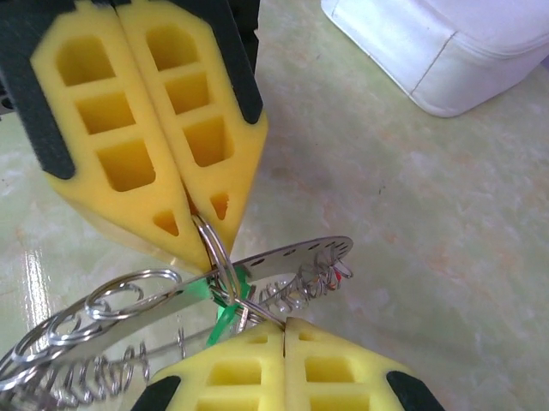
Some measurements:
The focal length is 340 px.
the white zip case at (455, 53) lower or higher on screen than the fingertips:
higher
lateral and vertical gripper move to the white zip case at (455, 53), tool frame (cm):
18 to the right and 7 up
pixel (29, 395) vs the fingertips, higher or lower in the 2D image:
lower
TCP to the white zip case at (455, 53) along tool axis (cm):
30
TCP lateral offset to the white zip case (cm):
18 to the right
